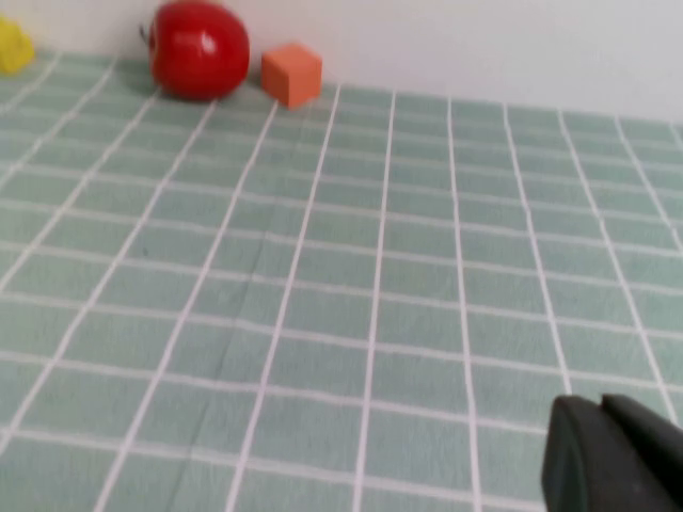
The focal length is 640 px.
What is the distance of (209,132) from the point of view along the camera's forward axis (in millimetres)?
468

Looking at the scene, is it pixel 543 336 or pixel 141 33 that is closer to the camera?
pixel 543 336

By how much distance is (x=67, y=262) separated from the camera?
341mm

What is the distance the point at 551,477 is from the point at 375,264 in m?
0.254

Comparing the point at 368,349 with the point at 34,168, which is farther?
the point at 34,168

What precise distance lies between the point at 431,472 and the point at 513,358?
3.17 inches

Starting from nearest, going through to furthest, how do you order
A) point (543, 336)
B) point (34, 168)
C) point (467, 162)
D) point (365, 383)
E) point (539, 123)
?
point (365, 383)
point (543, 336)
point (34, 168)
point (467, 162)
point (539, 123)

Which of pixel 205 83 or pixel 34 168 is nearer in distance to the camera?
pixel 34 168

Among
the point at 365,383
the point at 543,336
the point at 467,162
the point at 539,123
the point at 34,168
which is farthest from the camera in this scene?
the point at 539,123

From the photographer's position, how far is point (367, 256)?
0.368 metres

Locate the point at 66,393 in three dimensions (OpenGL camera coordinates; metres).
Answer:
(-0.112, -0.055, -0.274)

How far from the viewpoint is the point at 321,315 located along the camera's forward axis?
1.070ft

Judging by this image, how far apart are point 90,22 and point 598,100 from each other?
42.0 centimetres

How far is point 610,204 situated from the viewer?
431 millimetres

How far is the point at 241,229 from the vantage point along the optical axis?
379mm

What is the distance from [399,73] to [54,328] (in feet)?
1.151

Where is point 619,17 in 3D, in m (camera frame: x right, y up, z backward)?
(0.213, 0.183, -0.483)

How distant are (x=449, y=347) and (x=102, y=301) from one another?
17.2 cm

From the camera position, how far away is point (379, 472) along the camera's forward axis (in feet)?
0.849

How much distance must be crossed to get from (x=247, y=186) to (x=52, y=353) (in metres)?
0.170

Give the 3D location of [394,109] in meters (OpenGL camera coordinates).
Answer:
(0.049, 0.125, -0.520)

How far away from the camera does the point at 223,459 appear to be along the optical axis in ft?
0.841

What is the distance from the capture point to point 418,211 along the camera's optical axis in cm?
40.9
